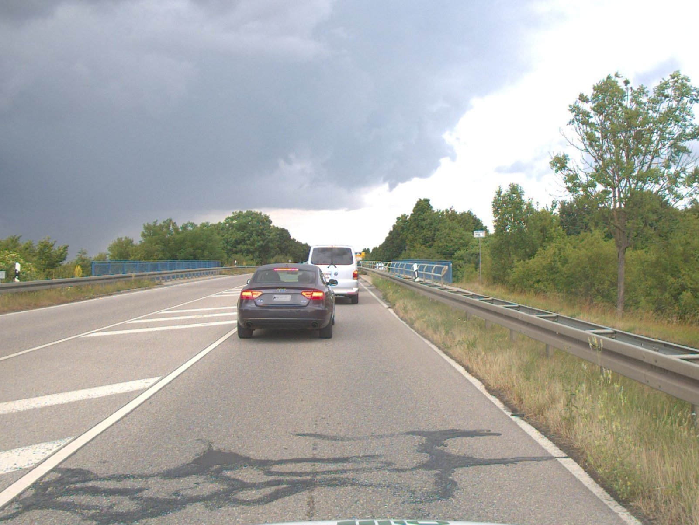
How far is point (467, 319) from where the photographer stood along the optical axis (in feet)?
50.0

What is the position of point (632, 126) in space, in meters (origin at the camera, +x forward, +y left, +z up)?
(17.90, -7.21, 3.30)

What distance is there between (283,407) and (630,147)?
47.6ft

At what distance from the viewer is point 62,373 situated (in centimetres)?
960

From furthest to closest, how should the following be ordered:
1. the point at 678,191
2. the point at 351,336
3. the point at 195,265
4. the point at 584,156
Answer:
1. the point at 195,265
2. the point at 584,156
3. the point at 678,191
4. the point at 351,336

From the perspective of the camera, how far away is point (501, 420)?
679cm

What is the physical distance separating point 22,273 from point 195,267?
30.5 meters

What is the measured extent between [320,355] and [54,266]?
26718mm

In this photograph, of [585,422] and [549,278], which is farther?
[549,278]

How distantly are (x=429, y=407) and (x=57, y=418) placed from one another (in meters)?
3.70

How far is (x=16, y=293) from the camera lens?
859 inches

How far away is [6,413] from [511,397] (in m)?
5.20

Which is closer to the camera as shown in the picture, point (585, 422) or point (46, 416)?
point (585, 422)

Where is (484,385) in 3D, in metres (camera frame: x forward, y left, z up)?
(8.55, -1.64, -1.42)

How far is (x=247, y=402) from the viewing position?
7.59 meters

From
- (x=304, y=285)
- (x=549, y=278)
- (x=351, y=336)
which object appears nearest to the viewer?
(x=304, y=285)

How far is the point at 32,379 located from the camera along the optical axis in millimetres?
8974

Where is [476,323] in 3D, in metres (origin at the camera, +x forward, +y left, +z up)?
(13.81, -2.49, -1.14)

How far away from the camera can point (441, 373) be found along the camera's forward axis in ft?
30.9

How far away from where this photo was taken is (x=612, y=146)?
18.5 metres

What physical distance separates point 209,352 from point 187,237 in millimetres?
55766

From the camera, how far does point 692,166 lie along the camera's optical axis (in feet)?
62.7

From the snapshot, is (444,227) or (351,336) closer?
(351,336)
